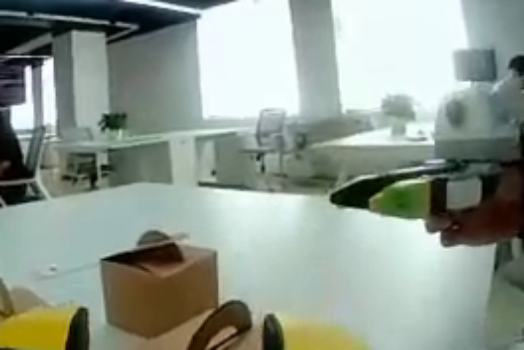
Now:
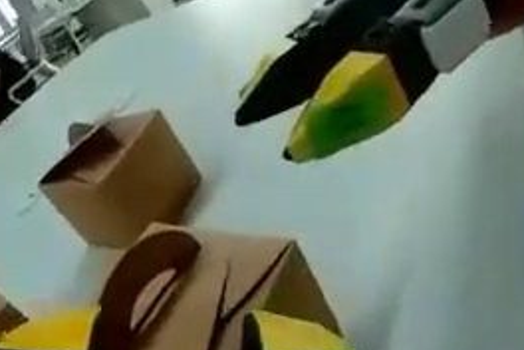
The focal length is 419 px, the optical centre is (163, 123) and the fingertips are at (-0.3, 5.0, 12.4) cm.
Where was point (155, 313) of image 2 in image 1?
out of view
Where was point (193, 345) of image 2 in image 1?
out of view
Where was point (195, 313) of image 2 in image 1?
out of view
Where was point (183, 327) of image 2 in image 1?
out of view
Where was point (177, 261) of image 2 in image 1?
[239, 324]
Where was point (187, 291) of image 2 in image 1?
[236, 348]
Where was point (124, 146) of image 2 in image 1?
[185, 262]
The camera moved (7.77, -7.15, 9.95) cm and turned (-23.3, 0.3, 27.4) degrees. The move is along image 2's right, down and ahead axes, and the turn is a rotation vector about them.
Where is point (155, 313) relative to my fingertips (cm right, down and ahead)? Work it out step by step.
Same point in image 1: out of view, so can't triangulate
Estimated depth: about 17.1 cm
Right of the camera: about -0.4 cm
Down from the camera: about 8.3 cm
From the fingertips = (right, down, depth) - fingertips = (-0.4, 8.3, 17.1) - (-0.3, 5.0, 12.4) = (-0.1, 3.3, 4.7) cm
Between the fingers? no
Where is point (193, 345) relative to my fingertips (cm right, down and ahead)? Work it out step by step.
Same point in image 1: out of view, so can't triangulate
Estimated depth: about 14.7 cm
Right of the camera: about 1.2 cm
Down from the camera: about 8.6 cm
From the fingertips = (right, down, depth) - fingertips = (1.2, 8.6, 14.7) - (-0.3, 5.0, 12.4) = (1.5, 3.6, 2.3) cm
Between the fingers? no
